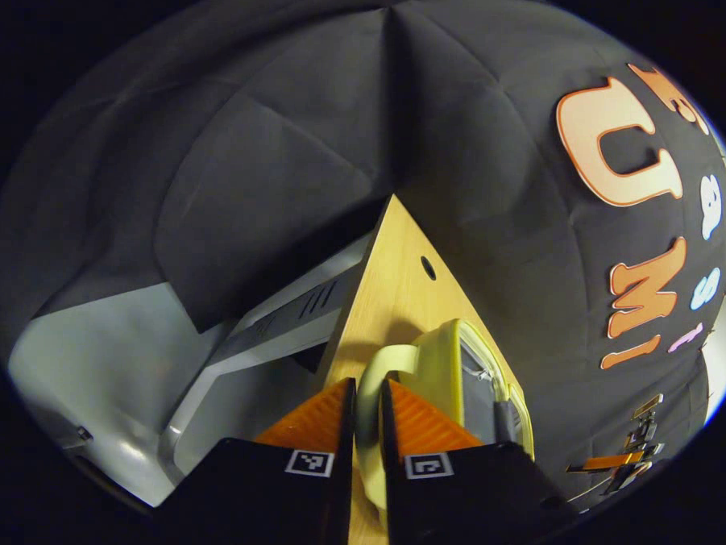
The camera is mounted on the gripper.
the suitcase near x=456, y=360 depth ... 15.5 centimetres
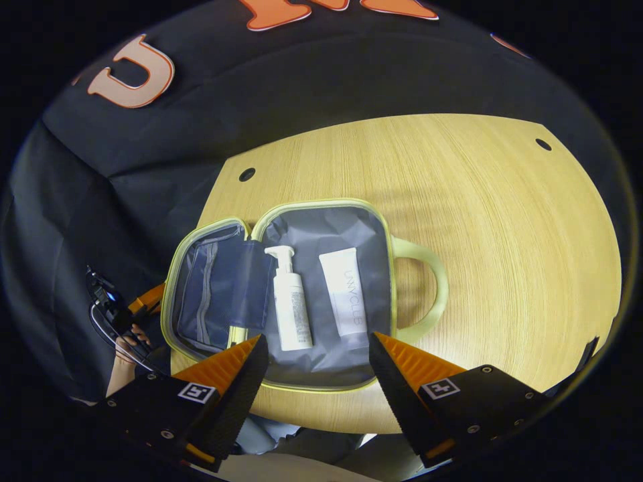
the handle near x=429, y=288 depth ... 27.5 centimetres
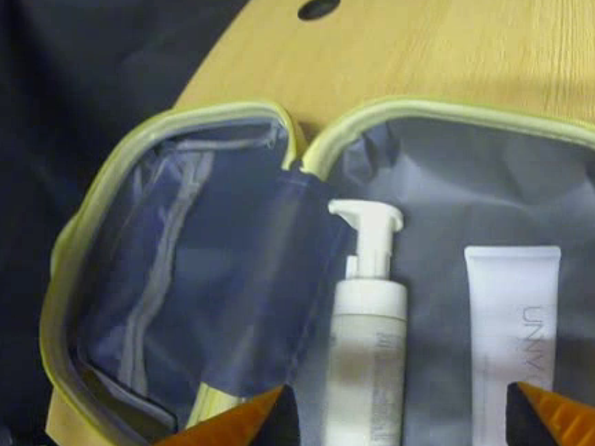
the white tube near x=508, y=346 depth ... 21.0 centimetres
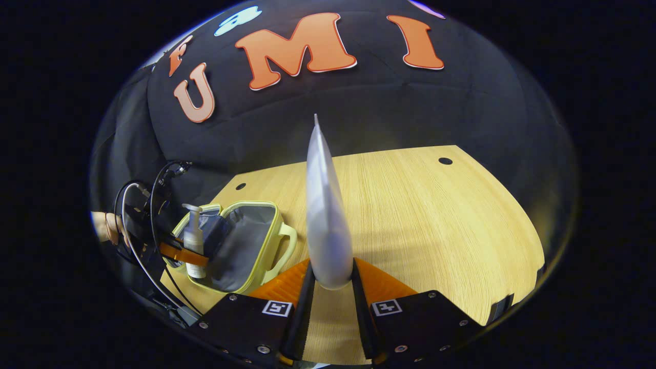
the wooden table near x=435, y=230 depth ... 28.8 centimetres
